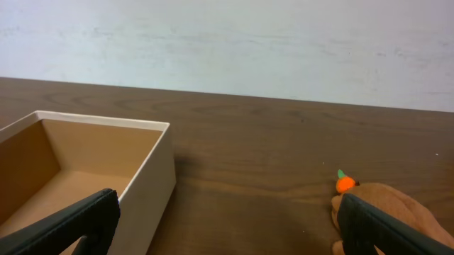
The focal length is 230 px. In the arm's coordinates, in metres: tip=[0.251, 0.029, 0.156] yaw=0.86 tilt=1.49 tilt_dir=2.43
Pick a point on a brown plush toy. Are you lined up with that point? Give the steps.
Brown plush toy: pixel (384, 197)
Where the gripper would land if lowered vertically: below the image
Gap right in the image ≈ 0.164 m
Gap up in the image ≈ 0.107 m
Image right, in the arm's axes = (cos(yaw), sin(yaw)) = (cos(0.86), sin(0.86)) = (0.652, 0.758)
Image up, in the arm's axes = (-sin(yaw), cos(yaw)) = (-0.758, 0.652)
Move = gap right * image right + gap up * image up = 0.164 * (0.652, 0.758) + 0.107 * (-0.758, 0.652) = (0.026, 0.194) m
Target = tip + move = (0.251, 0.029) + (0.026, 0.194) = (0.277, 0.223) m
Distance to move = sqrt(0.026^2 + 0.194^2) = 0.196 m
Lined up (within 0.02 m)? 0.196 >= 0.02, so no
